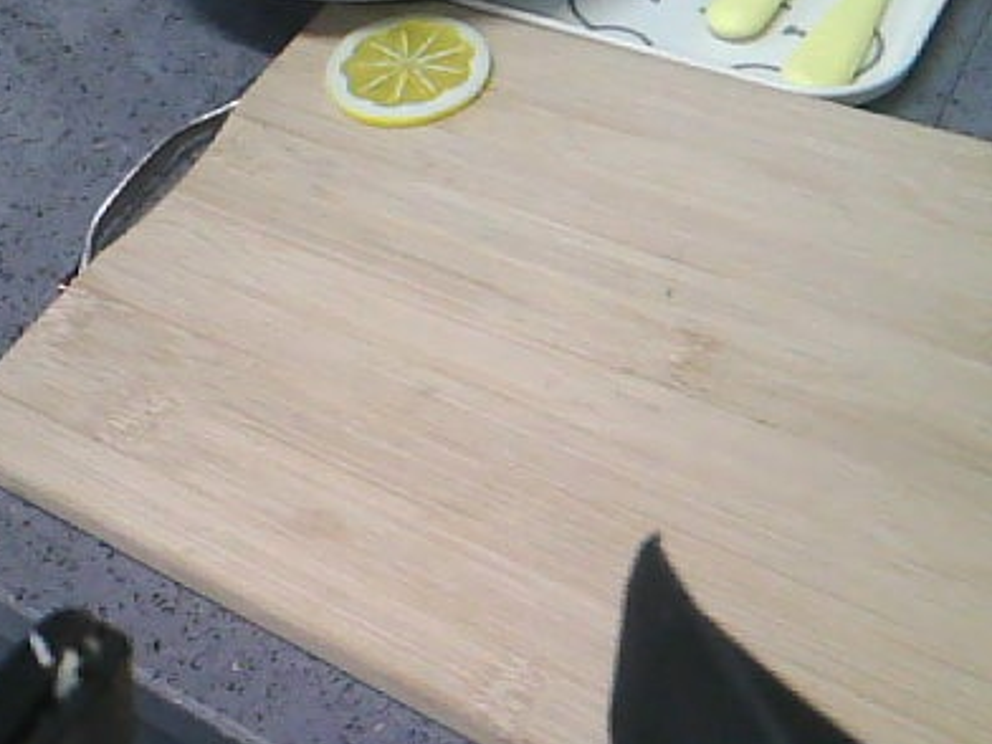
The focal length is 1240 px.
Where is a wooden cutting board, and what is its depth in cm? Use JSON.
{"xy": [388, 385], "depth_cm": 35.8}
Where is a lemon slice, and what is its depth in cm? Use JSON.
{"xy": [406, 69], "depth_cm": 43.8}
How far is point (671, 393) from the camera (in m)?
0.344
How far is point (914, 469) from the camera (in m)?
0.320
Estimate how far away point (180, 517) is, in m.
0.341
